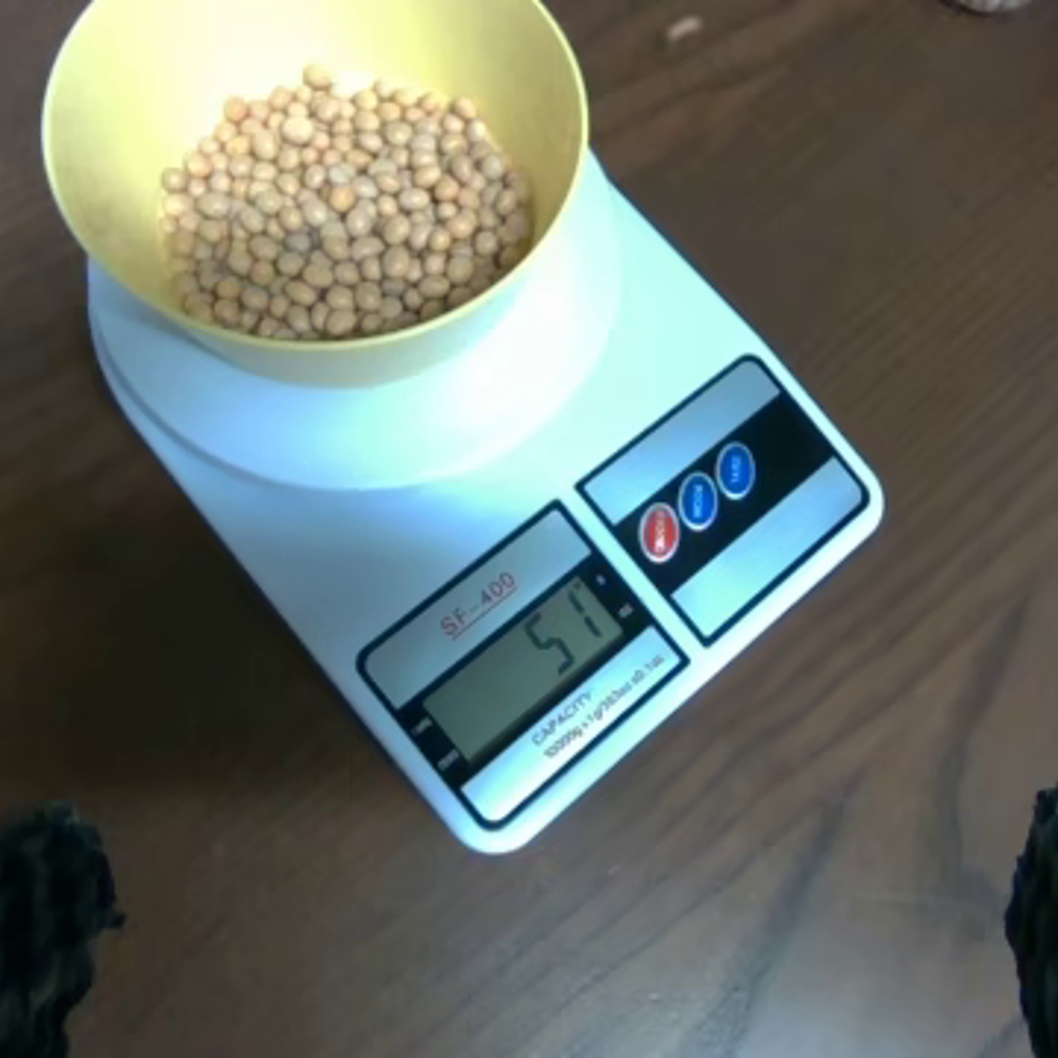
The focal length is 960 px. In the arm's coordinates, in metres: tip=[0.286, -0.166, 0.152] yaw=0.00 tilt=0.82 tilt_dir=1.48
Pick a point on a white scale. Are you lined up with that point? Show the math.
White scale: at (533, 524)
Where the gripper would land if it went straight down: (505, 881)
Offset right in the picture ≈ 0.004 m
Offset up in the picture ≈ 0.089 m
Picture right, in the arm's axes = (cos(yaw), sin(yaw)) = (cos(0.00), sin(0.00)) = (1.000, 0.000)
Picture up, in the arm's axes = (-sin(yaw), cos(yaw)) = (0.000, 1.000)
Move = offset right × picture right + offset up × picture up = 0.004 × (1.000, 0.000) + 0.089 × (0.000, 1.000) = (0.004, 0.089) m
New position = tip + move = (0.286, -0.166) + (0.004, 0.089) = (0.290, -0.077) m
Length of the move = √(0.004² + 0.089²) = 0.089 m
Lined up (within 0.02 m)? 0.089 ≥ 0.02, so no
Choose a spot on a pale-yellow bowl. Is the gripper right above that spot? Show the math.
Pale-yellow bowl: at (160, 57)
Where the gripper would land if it went straight down: (505, 881)
Offset right in the picture ≈ -0.093 m
Offset up in the picture ≈ 0.187 m
Picture right, in the arm's axes = (cos(yaw), sin(yaw)) = (cos(0.00), sin(0.00)) = (1.000, 0.000)
Picture up, in the arm's axes = (-sin(yaw), cos(yaw)) = (0.000, 1.000)
Move = offset right × picture right + offset up × picture up = -0.093 × (1.000, 0.000) + 0.187 × (0.000, 1.000) = (-0.093, 0.187) m
New position = tip + move = (0.286, -0.166) + (-0.093, 0.187) = (0.193, 0.021) m
Length of the move = √((-0.093)² + 0.187²) = 0.209 m
Lined up (within 0.02 m)? 0.209 ≥ 0.02, so no
